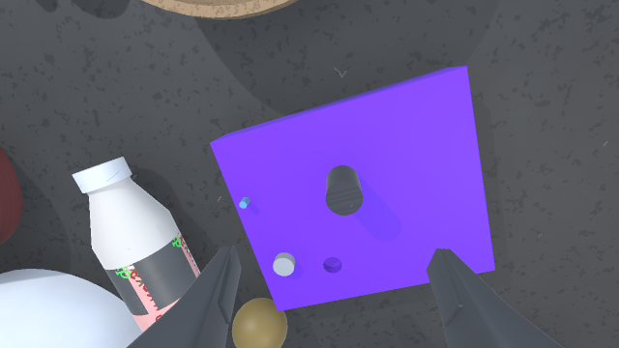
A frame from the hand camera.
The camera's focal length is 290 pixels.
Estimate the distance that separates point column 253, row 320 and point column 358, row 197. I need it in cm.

13.1cm

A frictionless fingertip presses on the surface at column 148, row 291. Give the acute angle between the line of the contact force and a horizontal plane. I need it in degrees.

69°

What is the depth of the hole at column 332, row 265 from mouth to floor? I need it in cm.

0.7cm

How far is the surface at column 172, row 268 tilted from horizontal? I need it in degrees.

64°

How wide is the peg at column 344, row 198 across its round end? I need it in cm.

1.9cm

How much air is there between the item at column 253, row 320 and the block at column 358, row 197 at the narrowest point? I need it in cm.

0.8cm

